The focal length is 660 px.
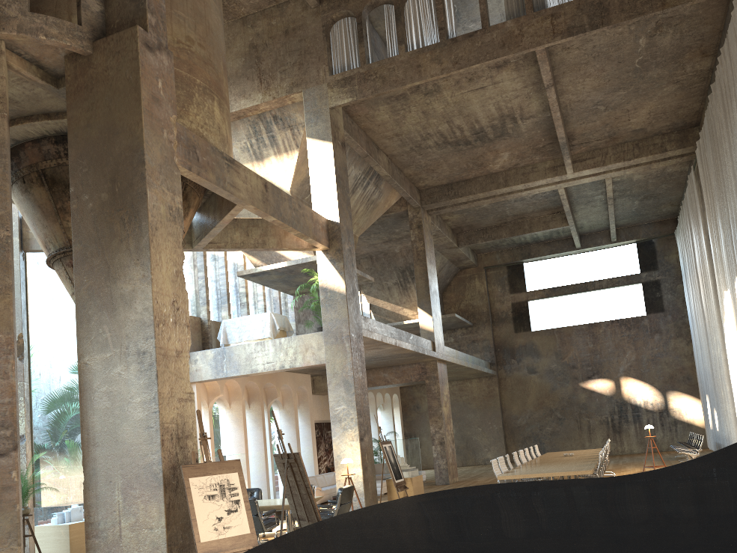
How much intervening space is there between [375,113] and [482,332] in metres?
15.1

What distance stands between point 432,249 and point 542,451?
37.4 ft

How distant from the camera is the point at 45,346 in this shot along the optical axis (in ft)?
167

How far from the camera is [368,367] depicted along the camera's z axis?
68.0 feet

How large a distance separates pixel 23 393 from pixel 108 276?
19.0 ft

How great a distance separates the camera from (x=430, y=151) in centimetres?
1890

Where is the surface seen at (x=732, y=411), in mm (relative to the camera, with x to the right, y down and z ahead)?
(10162, 3737, 17993)

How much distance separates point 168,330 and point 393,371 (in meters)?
14.1

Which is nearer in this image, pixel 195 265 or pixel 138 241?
pixel 138 241

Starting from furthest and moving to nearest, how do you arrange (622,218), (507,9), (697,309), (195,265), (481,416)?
(481,416)
(622,218)
(697,309)
(195,265)
(507,9)

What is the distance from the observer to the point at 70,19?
32.0 ft

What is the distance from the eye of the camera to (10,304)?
708 centimetres

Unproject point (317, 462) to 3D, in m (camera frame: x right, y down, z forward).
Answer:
(-1.63, 5.93, 20.45)

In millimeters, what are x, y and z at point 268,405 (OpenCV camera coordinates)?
(-2919, 3758, 18959)

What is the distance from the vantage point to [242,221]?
13753mm

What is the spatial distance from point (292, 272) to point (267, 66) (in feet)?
16.3

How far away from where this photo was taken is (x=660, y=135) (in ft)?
63.2

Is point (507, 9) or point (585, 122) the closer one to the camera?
point (507, 9)

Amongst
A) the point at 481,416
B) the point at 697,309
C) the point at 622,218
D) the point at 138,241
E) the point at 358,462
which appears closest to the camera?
the point at 138,241

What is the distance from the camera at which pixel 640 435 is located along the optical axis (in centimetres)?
2632

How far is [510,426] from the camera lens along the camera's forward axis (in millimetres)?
28276

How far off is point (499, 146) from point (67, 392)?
43.4 meters
